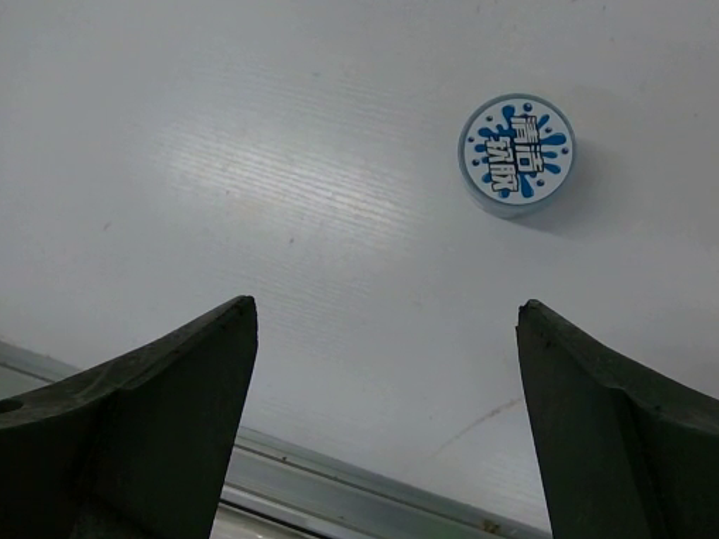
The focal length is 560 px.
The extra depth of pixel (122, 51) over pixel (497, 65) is 7 centimeters.
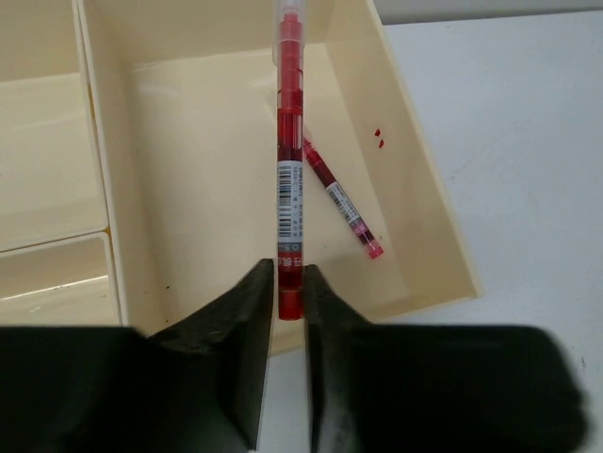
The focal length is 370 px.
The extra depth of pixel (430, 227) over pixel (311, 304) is 11 centimeters.
